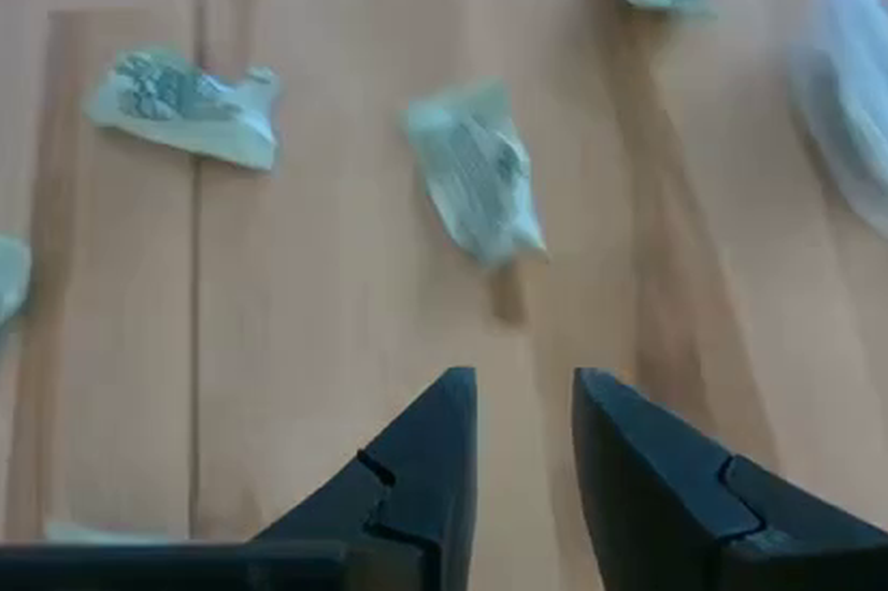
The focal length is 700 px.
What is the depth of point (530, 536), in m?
0.168
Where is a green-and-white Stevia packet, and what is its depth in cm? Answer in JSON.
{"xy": [160, 99], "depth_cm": 18.8}
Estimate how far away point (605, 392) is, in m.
0.095
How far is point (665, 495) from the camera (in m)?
0.067
